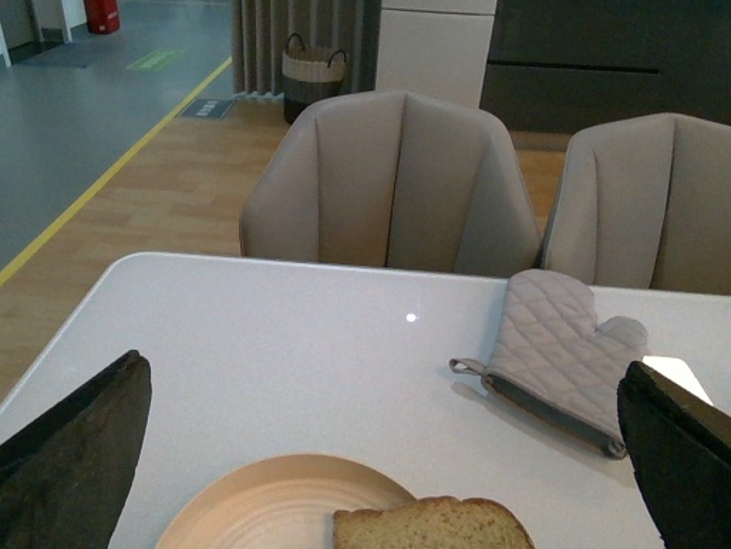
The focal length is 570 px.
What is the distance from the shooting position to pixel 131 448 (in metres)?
0.09

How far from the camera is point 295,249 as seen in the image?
0.91 metres

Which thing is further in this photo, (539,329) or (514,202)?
(514,202)

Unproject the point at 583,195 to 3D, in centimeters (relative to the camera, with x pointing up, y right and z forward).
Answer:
(11.9, 32.7, 86.9)

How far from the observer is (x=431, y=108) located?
2.926 ft

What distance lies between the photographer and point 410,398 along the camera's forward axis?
0.59m

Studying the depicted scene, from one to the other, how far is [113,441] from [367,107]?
33.43 inches

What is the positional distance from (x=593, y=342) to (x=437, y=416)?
0.658ft

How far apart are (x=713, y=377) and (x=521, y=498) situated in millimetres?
299

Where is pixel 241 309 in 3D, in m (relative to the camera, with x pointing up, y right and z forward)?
(-0.043, -0.156, 0.704)

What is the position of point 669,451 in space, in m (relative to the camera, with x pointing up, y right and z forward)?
(-0.027, 0.046, 0.090)

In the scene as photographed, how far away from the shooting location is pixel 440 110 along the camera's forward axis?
0.89 meters

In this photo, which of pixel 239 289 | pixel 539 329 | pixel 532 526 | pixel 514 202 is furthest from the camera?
pixel 514 202

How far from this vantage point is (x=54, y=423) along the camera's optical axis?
0.08 m

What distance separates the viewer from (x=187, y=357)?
0.62m

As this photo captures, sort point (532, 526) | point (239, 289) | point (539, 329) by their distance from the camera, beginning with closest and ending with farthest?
point (532, 526)
point (539, 329)
point (239, 289)

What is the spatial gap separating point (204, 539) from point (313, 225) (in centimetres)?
56.7

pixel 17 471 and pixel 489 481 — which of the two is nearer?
pixel 17 471

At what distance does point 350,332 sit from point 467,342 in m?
0.14

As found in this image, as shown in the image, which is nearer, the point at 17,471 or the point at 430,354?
the point at 17,471

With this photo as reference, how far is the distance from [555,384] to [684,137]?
1.831 ft

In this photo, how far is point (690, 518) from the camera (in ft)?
0.28

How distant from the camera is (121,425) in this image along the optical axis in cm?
8.6
